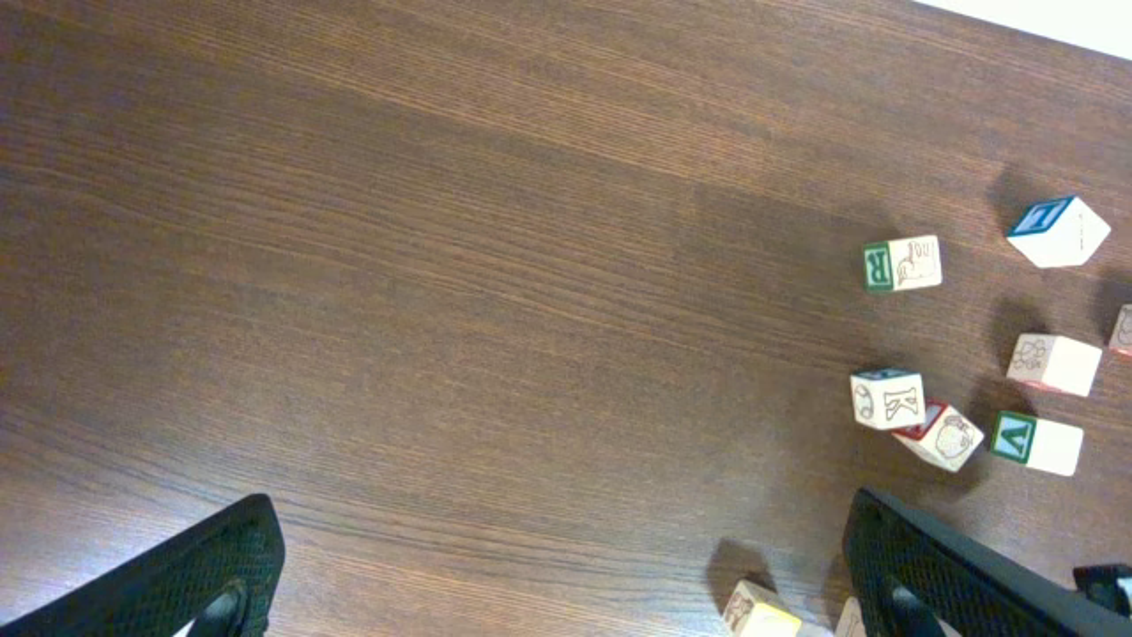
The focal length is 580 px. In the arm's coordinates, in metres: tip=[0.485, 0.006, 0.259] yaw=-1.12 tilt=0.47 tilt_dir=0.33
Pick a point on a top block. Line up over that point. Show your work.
Top block: at (1058, 232)
Going straight down, the gripper lands at: (539, 375)
Gap right in the picture ≈ 0.315 m
Gap up in the picture ≈ 0.092 m
Picture right, in the arm's axes = (cos(yaw), sin(yaw)) = (cos(-1.12), sin(-1.12)) = (0.436, -0.900)
Picture up, in the arm's axes = (-sin(yaw), cos(yaw)) = (0.900, 0.436)
Move = gap right × picture right + gap up × picture up = 0.315 × (0.436, -0.900) + 0.092 × (0.900, 0.436) = (0.220, -0.243) m
Goal = tip + move = (0.485, 0.006) + (0.220, -0.243) = (0.705, -0.237) m
Length of the move = √(0.220² + (-0.243)²) = 0.328 m
Lined up to begin with (within 0.02 m)? 0.328 ≥ 0.02, so no
